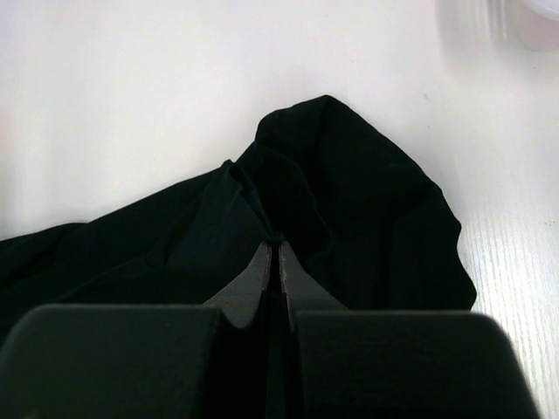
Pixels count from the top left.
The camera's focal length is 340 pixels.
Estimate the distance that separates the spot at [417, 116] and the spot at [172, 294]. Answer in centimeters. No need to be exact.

28 centimeters

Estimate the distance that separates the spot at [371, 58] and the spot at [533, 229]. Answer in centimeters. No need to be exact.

20 centimeters

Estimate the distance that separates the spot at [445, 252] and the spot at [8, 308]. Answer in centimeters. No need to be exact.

44 centimeters

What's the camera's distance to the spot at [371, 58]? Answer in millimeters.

Looks like 326 millimeters.

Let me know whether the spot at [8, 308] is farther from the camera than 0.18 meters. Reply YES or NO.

YES

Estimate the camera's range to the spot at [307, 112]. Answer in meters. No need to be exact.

Depth: 0.32 meters.

